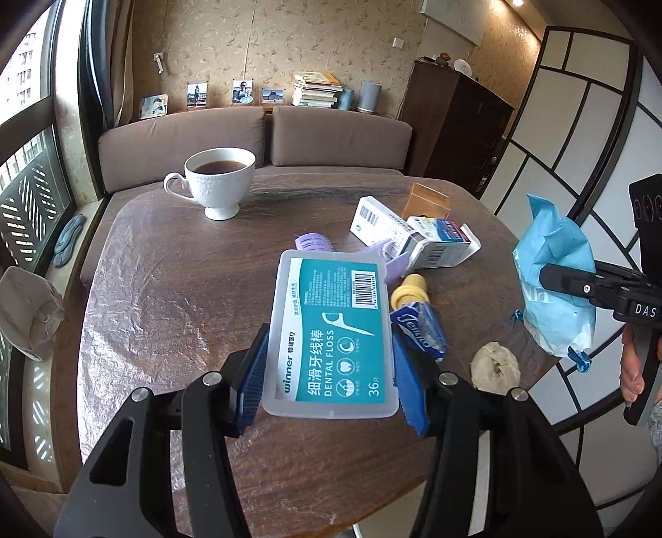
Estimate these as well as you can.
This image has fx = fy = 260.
- Does the gap between the lens and the floss box at (331, 331) exceed 0.2 meters?
- No
- Does the gap between the lens and the crumpled wad at (494, 366) exceed 0.5 meters?
- No
- Does the gap between the lens and the bench at (338, 138) exceed 2.2 meters?
- No
- Does the gap between the lens and the spot at (178, 306) exceed 0.1 meters?
- Yes
- Does the gap between the lens and the cup at (219, 182) exceed 0.4 meters?
- No
- Does the gap between the lens and the brown box at (428, 201) exceed 0.2 meters?
- Yes
- Need depth of the yellow cap at (408, 291) from the camera.
- 0.223 meters
- please estimate depth for the tissue pack at (420, 331)
- 0.196 meters
